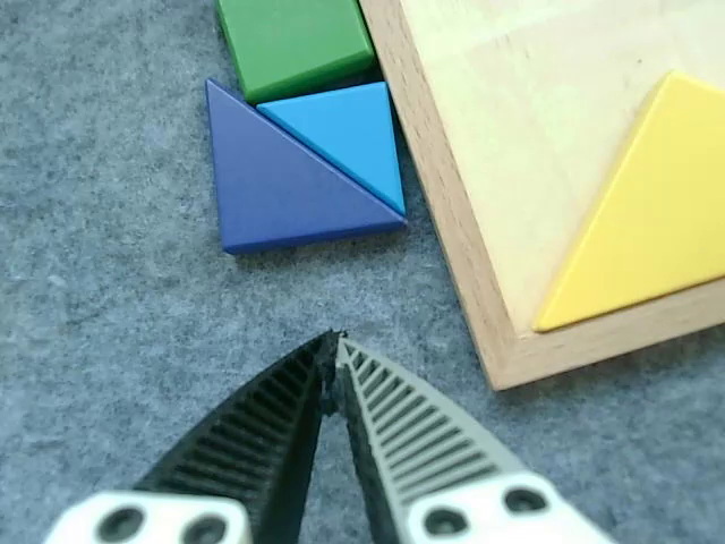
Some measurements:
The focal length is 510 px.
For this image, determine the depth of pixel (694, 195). Around 116 mm.
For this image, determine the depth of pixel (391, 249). Around 133 mm.
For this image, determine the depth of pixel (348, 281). Around 133 mm.
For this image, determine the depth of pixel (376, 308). Around 132 mm.
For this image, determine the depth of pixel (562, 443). Around 125 mm.
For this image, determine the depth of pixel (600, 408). Around 124 mm.
